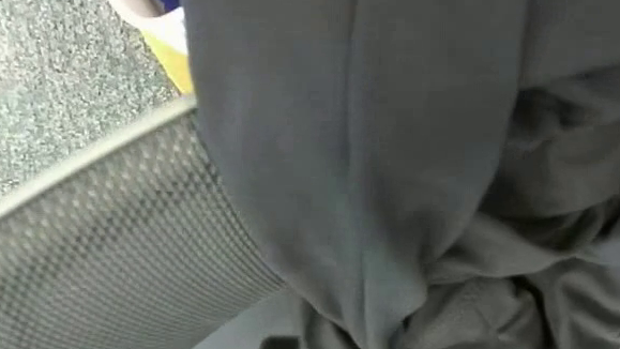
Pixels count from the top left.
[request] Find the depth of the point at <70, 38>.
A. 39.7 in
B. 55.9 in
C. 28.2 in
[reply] B
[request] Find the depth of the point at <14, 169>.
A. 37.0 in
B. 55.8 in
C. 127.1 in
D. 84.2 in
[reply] B
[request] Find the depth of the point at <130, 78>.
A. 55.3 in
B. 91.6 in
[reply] A
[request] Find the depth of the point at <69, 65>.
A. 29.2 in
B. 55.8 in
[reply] B
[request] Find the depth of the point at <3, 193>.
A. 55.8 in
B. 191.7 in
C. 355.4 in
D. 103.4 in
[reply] A
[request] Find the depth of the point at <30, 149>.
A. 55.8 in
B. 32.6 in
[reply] A
